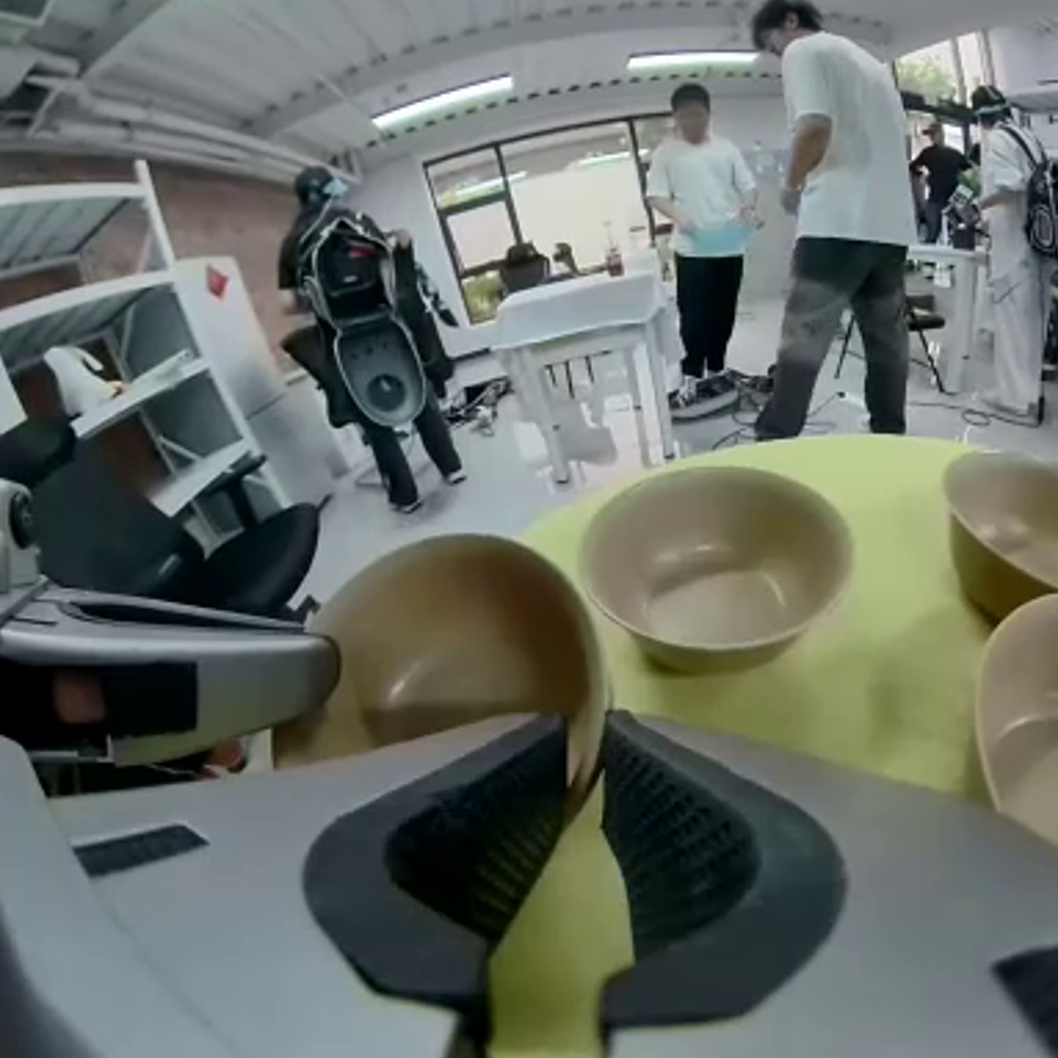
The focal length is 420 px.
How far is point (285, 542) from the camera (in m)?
1.029
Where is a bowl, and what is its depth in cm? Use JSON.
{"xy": [714, 564], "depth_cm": 21.1}
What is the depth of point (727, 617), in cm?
18.8
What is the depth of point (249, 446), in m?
1.705
